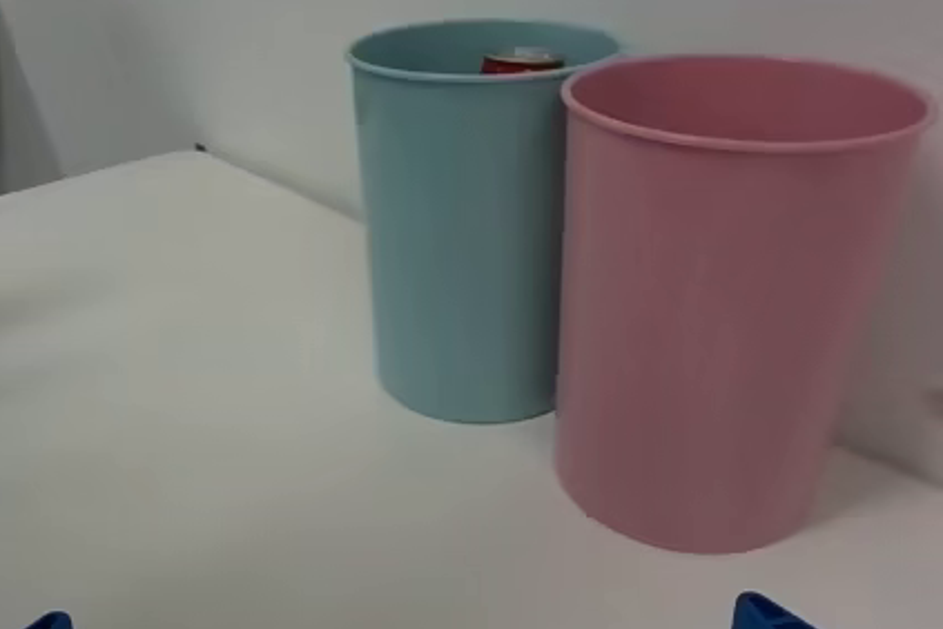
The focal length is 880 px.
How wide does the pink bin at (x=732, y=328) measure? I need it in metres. My estimate is 0.142 meters.
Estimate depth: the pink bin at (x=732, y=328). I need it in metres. Roughly 0.388 meters from the viewpoint.
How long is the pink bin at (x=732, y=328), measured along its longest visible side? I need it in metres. around 0.263 meters
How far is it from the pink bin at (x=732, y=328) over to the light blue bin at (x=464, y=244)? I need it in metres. ~0.165 meters
